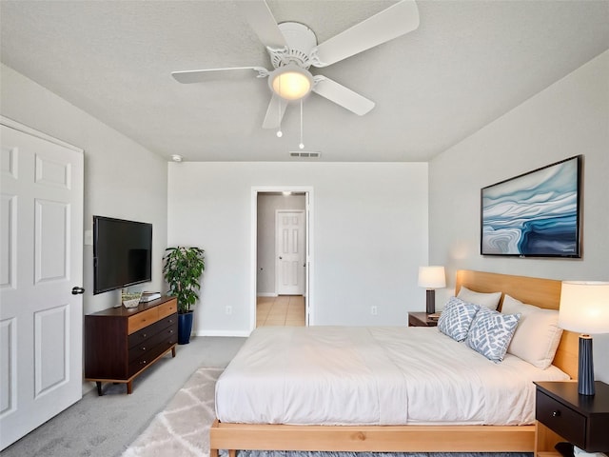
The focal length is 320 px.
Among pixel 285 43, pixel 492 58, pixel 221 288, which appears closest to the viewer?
pixel 285 43

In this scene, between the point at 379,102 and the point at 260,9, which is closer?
the point at 260,9

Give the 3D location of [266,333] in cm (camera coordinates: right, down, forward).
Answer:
(-33, 93, 285)

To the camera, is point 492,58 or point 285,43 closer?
point 285,43

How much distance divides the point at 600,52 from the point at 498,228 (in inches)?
57.8

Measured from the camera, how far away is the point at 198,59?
6.75 feet

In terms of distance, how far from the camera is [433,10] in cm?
162

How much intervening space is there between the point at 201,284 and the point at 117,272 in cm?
166

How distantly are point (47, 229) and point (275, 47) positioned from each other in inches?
86.5

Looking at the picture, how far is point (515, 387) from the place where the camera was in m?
1.95

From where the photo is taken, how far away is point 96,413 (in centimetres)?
257

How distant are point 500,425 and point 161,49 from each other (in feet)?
10.0

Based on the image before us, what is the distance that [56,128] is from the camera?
8.65 feet

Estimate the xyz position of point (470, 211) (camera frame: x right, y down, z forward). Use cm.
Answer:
(181, -18, 352)

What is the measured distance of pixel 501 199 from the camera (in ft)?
9.59

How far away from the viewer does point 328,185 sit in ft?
15.6

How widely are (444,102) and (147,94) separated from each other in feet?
7.96

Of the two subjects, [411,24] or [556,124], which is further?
[556,124]

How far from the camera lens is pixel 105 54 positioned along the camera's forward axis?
2020 mm

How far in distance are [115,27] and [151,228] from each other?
2617 millimetres

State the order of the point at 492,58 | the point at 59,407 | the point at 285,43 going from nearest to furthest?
1. the point at 285,43
2. the point at 492,58
3. the point at 59,407

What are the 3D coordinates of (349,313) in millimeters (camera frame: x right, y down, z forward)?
(657, 1238, 4695)

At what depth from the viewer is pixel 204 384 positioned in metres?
3.08
